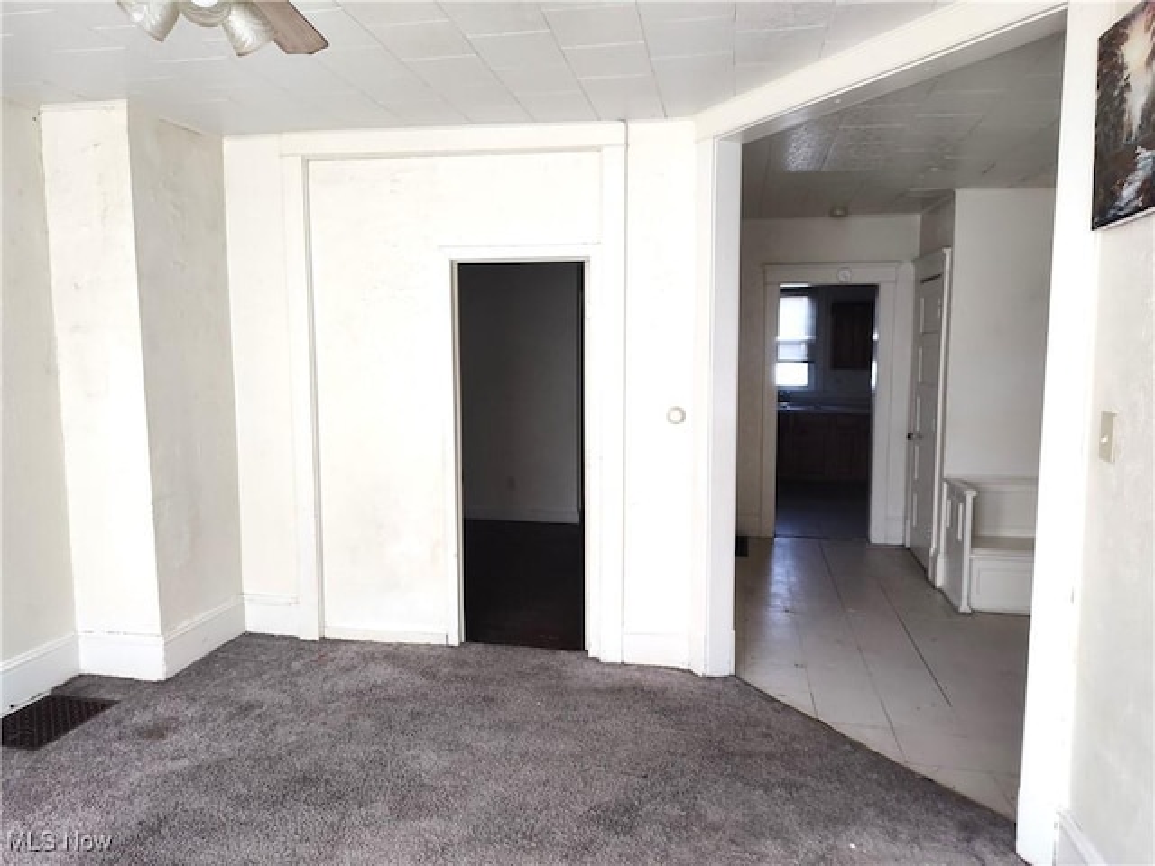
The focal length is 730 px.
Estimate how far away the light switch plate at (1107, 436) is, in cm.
176.9
